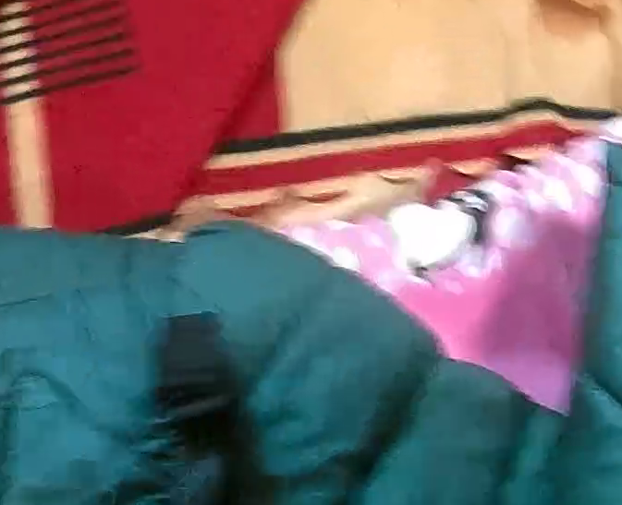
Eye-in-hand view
What depth does the camera see pixel (151,263) at? Answer in m. Return JSON.

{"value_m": 0.177}

Compute the depth of pixel (182,210) in camera coordinates. Answer in m. Return JSON.

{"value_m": 0.234}

Work out how far pixel (516,193) is from the camera's viewpoint. Answer in m. Return JSON.

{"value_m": 0.242}

From the camera's viewpoint, is pixel (465,483) closer in than pixel (370,205)? Return JSON.

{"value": true}

How far does the camera sit from pixel (89,347)? Answer in m. Return JSON.

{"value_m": 0.154}

